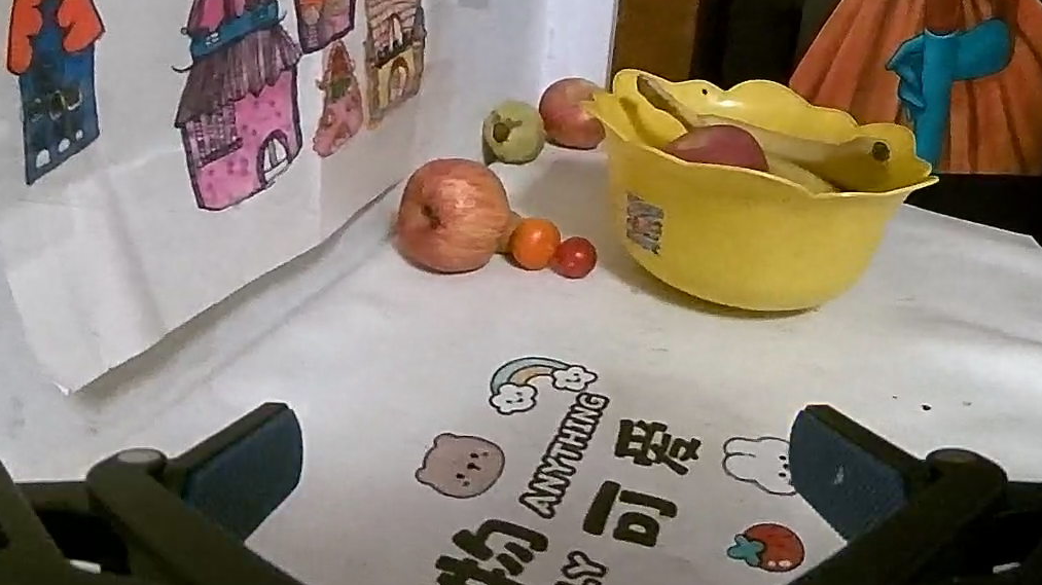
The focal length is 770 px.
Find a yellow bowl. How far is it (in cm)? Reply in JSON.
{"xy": [742, 239], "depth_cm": 38.6}
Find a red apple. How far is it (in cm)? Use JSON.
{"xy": [456, 215], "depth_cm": 42.4}
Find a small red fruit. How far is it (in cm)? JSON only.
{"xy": [576, 257], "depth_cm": 45.8}
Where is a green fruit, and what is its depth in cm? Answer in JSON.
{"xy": [513, 132], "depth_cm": 61.5}
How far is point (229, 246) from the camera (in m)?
0.32
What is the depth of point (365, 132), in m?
0.42
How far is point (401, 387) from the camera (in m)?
0.34
